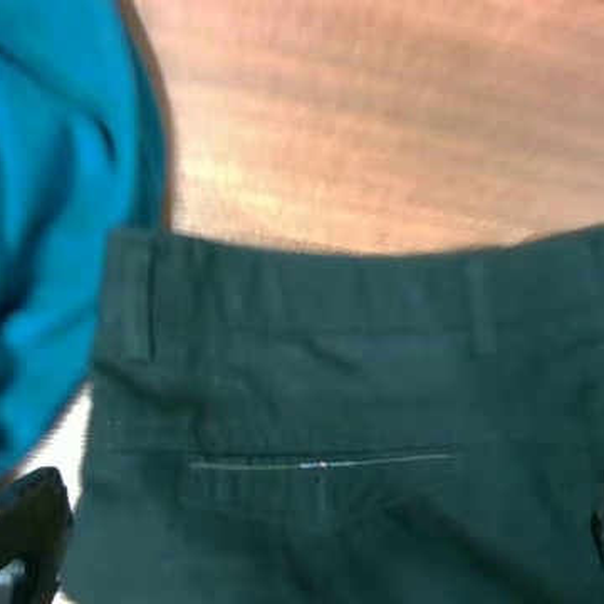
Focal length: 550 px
Q1. How far must the jaws travel forward to reach the level of the fabric at 371,413, in metres?
A1. 0.147

Q2. right of the claw: the fabric at 371,413? (Y/N)
A2. Y

